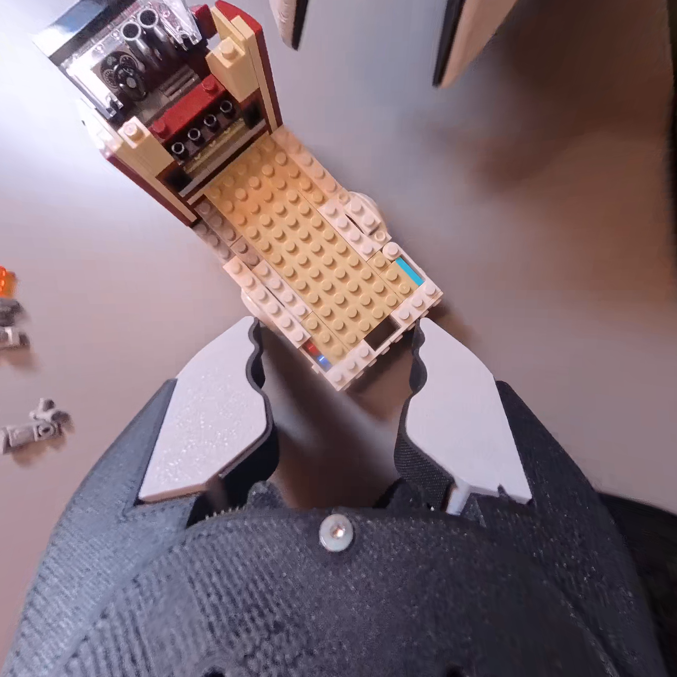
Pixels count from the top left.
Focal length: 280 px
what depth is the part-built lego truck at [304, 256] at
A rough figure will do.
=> ~5 inches
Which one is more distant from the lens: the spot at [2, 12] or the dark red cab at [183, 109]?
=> the spot at [2, 12]
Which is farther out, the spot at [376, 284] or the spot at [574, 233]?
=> the spot at [574, 233]
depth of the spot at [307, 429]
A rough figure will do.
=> ~6 inches
